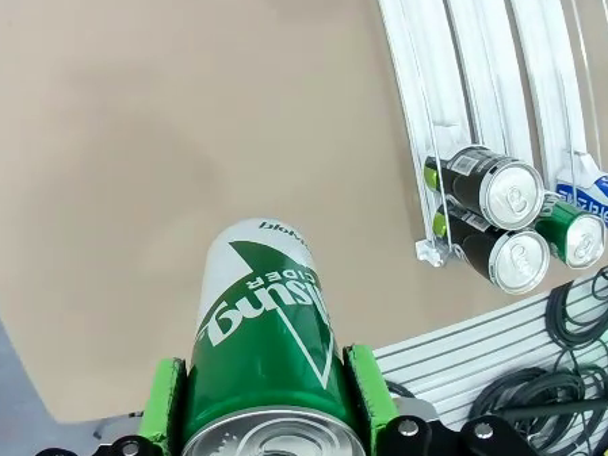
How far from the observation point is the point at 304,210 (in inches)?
19.22

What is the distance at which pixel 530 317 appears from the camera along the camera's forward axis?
0.736 m

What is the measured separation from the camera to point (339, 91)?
46.1 centimetres

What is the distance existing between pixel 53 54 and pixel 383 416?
450 mm

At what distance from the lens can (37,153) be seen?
437 millimetres

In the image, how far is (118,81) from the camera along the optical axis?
1.413 feet

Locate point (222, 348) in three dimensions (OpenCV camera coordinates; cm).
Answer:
(-2.4, 3.6, 14.3)

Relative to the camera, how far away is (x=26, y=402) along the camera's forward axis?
57.26 inches

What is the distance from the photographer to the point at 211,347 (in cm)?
14.7

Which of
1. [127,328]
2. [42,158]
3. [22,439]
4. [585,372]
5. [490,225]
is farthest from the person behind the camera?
[22,439]

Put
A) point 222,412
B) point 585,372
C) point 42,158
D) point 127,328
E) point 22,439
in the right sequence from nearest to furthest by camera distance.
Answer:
point 222,412
point 42,158
point 127,328
point 585,372
point 22,439

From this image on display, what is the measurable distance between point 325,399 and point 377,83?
39.5 centimetres

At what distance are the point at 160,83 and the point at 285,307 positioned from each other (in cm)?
34.8

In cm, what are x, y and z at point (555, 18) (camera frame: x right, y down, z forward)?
(28.1, -23.1, 46.0)

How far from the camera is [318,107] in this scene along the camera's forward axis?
1.520ft

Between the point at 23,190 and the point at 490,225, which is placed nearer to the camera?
the point at 490,225

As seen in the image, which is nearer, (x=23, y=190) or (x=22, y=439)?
(x=23, y=190)

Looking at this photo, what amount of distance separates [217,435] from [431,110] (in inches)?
16.47

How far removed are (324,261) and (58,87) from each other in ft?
1.056

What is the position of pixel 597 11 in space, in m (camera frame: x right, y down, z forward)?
(0.353, -0.256, 0.471)

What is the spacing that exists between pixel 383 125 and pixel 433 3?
13.5 cm

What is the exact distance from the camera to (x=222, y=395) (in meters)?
0.123
